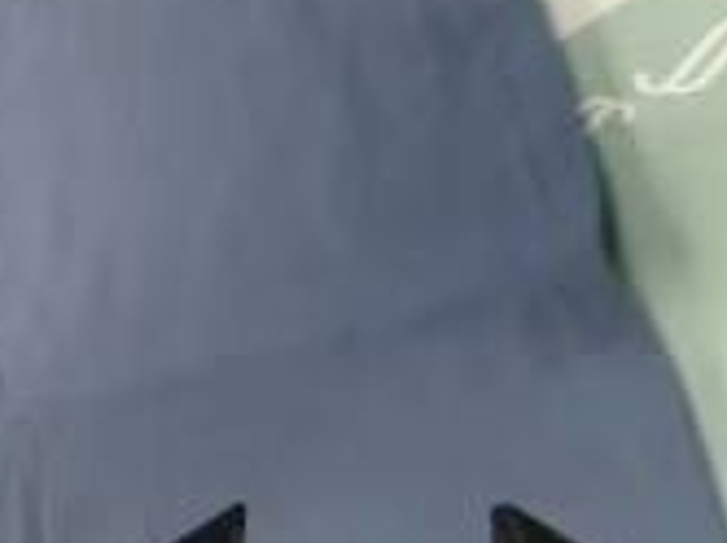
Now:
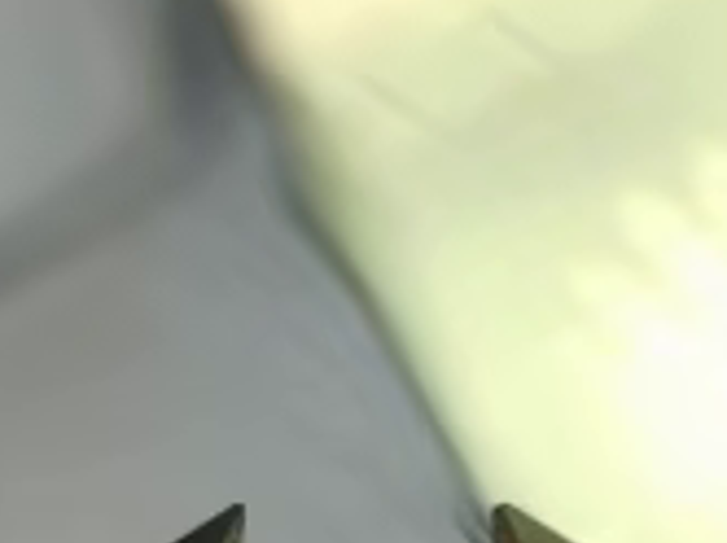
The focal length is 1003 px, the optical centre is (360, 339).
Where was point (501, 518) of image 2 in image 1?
on the gripper
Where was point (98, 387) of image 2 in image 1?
[231, 416]
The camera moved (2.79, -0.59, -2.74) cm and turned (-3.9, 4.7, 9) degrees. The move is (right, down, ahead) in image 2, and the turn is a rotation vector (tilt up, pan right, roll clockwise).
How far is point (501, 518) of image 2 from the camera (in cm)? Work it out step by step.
Same point in image 1: it moves with the camera, so can't triangulate
Depth ≈ 18.9 cm
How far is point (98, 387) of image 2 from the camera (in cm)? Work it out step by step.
Same point in image 1: (231, 416)
Lens distortion: small
Without the rotation = (231, 416) rotated by (3.9, -4.7, -9) degrees = (156, 374)
Parallax in x = 156 − 98 = 58 px
Pixels from centre = 156 − 360 = -204 px
Depth = (focal length × move right − pixels from centre × move ahead) / parallax = (1003 × 2.79 − (-204) × (-2.74)) / 58 = (2798.37 − 558.96) / 58 = 2239.41 / 58 = 38.6 cm
